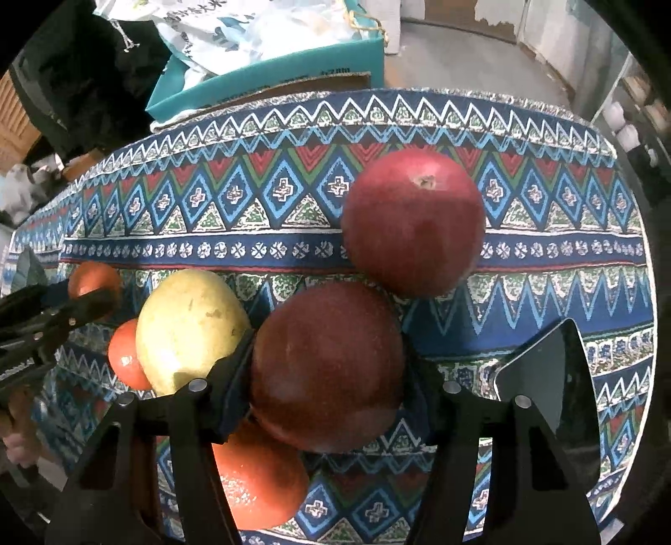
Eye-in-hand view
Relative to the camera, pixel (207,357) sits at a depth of 3.9 inches.
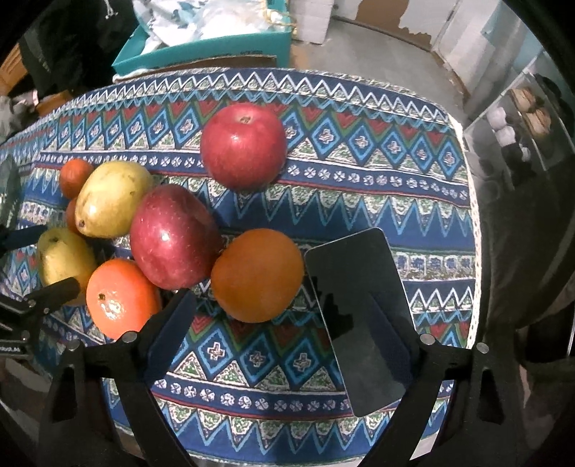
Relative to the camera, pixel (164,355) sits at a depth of 2.8 inches.
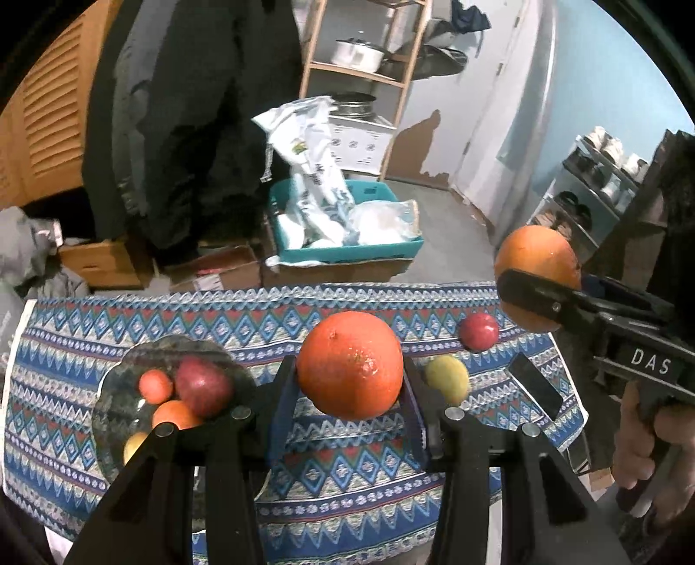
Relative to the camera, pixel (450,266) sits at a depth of 48.1 inches.
